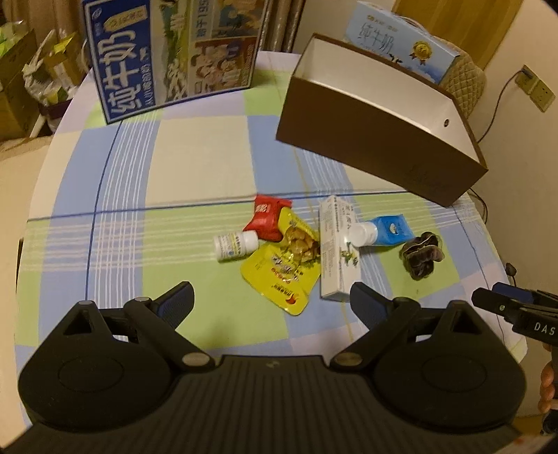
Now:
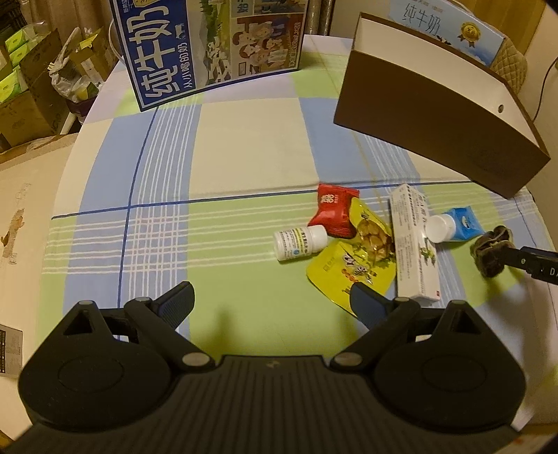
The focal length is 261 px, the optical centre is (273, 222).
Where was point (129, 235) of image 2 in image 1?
[95, 237]
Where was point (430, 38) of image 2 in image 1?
[380, 57]
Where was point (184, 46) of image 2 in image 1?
[147, 67]
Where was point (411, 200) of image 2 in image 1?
[336, 210]
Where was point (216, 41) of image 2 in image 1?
[176, 63]
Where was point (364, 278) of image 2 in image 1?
[291, 276]
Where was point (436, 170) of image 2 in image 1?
[371, 182]
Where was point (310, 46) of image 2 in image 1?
[266, 63]
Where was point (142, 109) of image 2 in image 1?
[108, 123]
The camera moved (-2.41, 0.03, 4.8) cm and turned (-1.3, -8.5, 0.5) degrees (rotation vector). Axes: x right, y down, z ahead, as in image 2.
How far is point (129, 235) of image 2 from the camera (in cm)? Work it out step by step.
Same point in image 1: (95, 237)
Lens distortion: too large to triangulate
Estimated depth ≈ 24.8 cm
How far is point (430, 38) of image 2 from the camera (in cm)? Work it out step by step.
Same point in image 1: (380, 57)
Lens distortion: too large to triangulate
Estimated depth ≈ 33.8 cm
